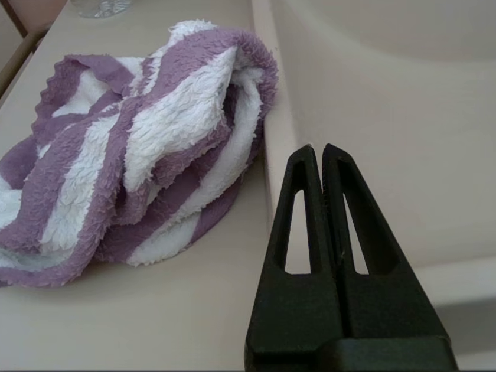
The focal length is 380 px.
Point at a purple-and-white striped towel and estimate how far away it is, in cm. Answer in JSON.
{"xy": [143, 146], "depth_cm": 15.2}
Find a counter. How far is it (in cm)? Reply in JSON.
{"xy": [83, 323], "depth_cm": 19.3}
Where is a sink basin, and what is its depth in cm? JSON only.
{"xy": [437, 152], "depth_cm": 32.0}
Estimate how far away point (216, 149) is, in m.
0.179
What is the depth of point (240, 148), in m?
0.184
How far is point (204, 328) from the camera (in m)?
0.187
